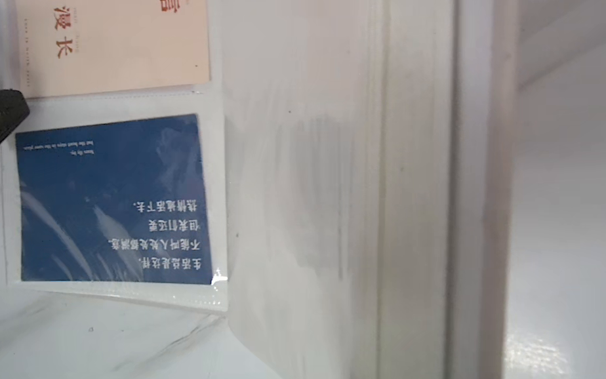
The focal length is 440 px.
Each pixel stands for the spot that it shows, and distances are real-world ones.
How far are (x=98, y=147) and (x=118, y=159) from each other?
0.018m

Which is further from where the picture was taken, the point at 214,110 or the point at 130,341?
the point at 130,341

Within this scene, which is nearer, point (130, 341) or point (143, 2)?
point (143, 2)

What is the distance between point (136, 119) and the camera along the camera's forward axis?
0.917 ft

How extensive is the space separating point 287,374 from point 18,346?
0.720 feet

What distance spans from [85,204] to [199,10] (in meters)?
0.143

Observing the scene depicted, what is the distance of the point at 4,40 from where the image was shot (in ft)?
1.021

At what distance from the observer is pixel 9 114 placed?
0.262m

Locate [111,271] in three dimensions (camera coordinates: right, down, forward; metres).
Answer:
(-0.128, 0.050, 0.298)

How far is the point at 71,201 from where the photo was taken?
304 mm

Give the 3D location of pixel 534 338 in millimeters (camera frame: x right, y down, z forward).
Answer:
(116, 69, 217)

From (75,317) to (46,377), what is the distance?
5.6 cm

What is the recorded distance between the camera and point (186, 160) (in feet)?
0.885

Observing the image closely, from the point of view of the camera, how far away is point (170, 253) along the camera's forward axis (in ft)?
0.922

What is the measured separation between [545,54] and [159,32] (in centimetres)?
21.3

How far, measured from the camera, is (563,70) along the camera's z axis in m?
0.202

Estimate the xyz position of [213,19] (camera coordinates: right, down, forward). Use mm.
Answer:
(-52, -93, 257)

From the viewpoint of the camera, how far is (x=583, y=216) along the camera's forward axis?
20.5cm

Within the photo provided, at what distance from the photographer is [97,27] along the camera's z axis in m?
0.284

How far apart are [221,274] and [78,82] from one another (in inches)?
5.92
